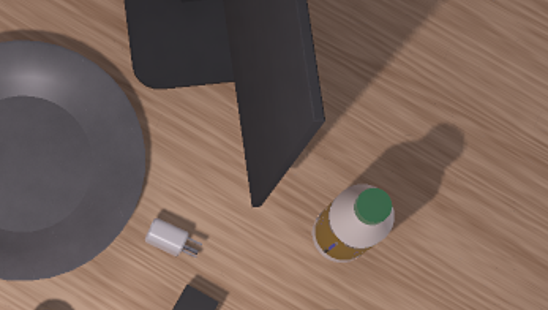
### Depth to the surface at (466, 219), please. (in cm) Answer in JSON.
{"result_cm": 137}

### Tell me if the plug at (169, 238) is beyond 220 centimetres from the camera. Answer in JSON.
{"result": false}

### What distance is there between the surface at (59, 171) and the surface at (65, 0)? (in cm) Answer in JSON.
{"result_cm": 17}

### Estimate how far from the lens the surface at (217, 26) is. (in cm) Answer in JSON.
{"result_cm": 136}

